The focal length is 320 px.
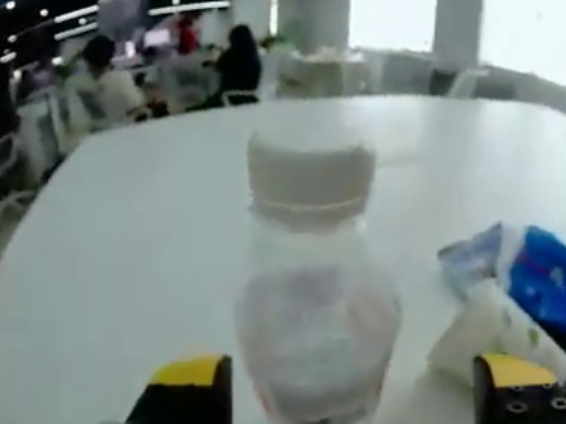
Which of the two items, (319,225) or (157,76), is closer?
(319,225)

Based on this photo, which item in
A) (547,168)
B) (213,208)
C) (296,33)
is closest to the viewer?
(213,208)

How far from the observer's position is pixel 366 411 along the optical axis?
11.2 cm

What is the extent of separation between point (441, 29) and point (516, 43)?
2.797 feet

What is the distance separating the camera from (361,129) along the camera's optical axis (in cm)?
70.8

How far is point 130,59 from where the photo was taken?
267.5 cm

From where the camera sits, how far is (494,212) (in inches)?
14.51

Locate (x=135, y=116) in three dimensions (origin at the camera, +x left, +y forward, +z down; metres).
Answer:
(1.087, 2.057, -0.669)

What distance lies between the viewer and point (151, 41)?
4.649m

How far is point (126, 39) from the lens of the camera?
2.559m

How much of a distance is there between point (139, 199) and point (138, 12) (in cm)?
307.1

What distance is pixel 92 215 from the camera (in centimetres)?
42.0

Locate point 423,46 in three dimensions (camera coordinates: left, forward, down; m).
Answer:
(-1.412, 2.870, -1.822)

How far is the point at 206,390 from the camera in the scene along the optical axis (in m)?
0.084

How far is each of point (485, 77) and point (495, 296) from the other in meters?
2.910

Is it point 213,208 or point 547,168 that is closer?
point 213,208

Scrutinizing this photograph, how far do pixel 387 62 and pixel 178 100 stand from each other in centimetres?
192.9

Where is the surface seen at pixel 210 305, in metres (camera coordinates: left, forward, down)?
(0.065, 0.265, 0.079)

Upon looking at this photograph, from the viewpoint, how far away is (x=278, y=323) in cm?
8.8

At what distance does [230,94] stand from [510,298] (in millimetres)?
2569

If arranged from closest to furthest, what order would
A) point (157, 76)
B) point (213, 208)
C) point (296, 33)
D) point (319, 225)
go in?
point (319, 225)
point (213, 208)
point (157, 76)
point (296, 33)

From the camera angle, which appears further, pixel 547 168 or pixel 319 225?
pixel 547 168

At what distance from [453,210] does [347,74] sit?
2.987 meters
